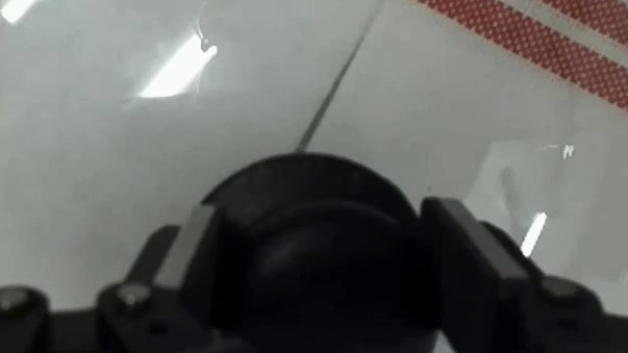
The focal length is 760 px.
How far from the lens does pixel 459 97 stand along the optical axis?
0.715 feet

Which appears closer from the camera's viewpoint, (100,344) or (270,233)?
(100,344)

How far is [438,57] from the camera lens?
21.5 cm

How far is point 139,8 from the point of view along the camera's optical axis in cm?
19.5

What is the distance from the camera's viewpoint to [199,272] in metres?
0.141

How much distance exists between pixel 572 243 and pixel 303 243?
0.342 ft

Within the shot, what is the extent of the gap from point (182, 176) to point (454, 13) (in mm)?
85

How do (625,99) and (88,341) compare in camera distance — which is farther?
(625,99)

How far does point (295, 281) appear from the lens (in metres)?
0.157

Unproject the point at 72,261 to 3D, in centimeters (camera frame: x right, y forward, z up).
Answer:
(-6.6, 20.2, -2.4)

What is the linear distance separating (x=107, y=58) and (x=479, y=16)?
0.329 ft

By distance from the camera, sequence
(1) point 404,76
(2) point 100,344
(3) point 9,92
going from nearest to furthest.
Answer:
(2) point 100,344
(3) point 9,92
(1) point 404,76

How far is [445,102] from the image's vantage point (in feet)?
0.713

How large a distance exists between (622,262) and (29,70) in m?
0.173

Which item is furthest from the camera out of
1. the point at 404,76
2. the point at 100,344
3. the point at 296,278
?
the point at 404,76

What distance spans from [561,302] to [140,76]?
0.118 meters

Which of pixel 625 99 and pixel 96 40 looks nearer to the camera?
pixel 96 40

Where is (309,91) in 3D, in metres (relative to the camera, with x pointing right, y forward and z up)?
(-0.002, 0.209, 0.023)

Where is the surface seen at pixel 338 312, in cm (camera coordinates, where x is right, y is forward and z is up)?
(0.5, 16.0, -2.8)

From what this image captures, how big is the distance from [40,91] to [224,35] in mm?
51

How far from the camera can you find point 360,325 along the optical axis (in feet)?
0.531

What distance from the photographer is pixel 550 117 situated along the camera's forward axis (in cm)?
22.4

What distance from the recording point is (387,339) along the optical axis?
164 mm
